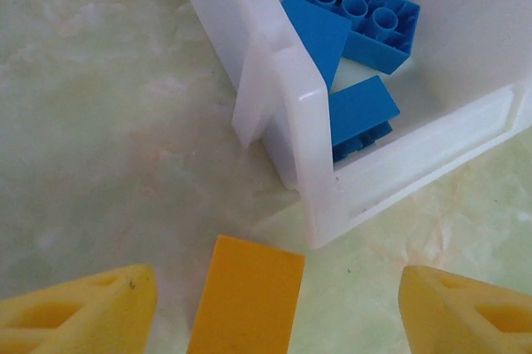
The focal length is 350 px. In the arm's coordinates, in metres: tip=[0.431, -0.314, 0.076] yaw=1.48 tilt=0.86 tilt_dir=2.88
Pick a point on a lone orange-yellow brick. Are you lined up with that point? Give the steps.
Lone orange-yellow brick: pixel (248, 306)
Going straight down, the gripper lands at: (263, 263)
Error right in the image ≈ -0.005 m
Error up in the image ≈ -0.013 m
Image right, in the arm's axes = (cos(yaw), sin(yaw)) = (cos(1.48), sin(1.48)) = (0.091, 0.996)
Image up, in the arm's axes = (-sin(yaw), cos(yaw)) = (-0.996, 0.091)
Move = error right × image right + error up × image up = -0.005 × (0.091, 0.996) + (-0.013) × (-0.996, 0.091) = (0.012, -0.006) m
New position = tip + move = (0.431, -0.314) + (0.012, -0.006) = (0.443, -0.320) m
Length of the move = √(0.012² + (-0.006)²) = 0.013 m
Lined up (within 0.02 m)? 0.013 < 0.02, so yes
